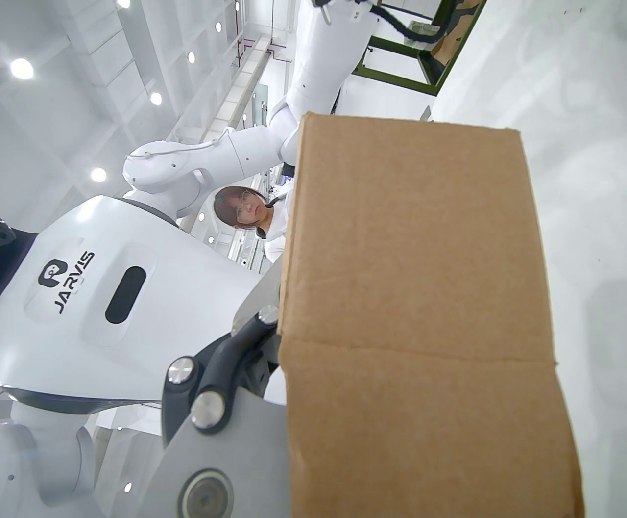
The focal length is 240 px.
**Question:** For the spot at pixel (58,169) and the spot at pixel (356,325), whose distance to the camera is larger?
**Answer:** the spot at pixel (58,169)

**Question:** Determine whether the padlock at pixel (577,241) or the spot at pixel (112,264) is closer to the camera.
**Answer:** not found

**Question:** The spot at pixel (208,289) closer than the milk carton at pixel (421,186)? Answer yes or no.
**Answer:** not visible

**Question:** Estimate the camera's range to the spot at pixel (82,404). No need to be exact.
**Answer:** around 26 centimeters

